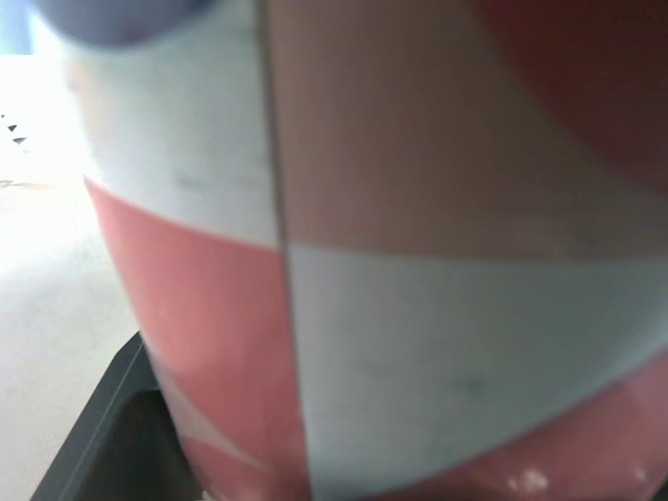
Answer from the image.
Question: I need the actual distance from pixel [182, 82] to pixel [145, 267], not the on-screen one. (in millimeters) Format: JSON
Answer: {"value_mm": 30}

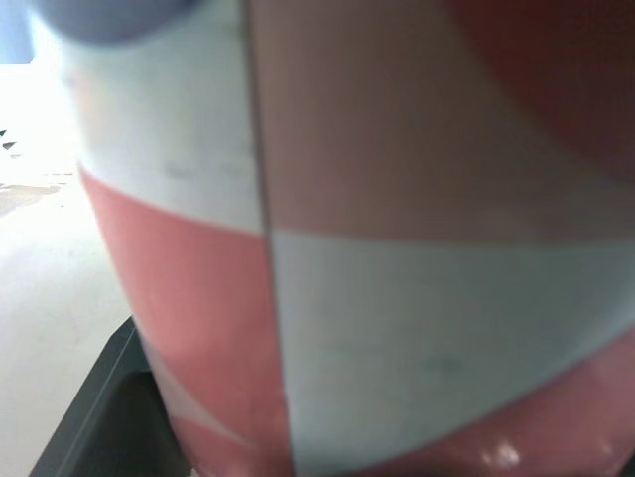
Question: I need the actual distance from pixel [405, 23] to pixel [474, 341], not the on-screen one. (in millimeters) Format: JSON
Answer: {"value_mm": 34}

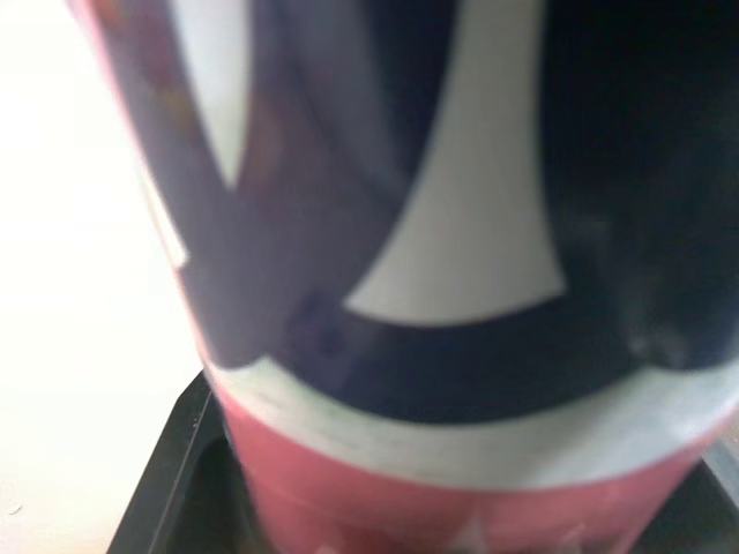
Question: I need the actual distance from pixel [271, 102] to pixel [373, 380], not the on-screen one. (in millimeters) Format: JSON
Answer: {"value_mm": 38}

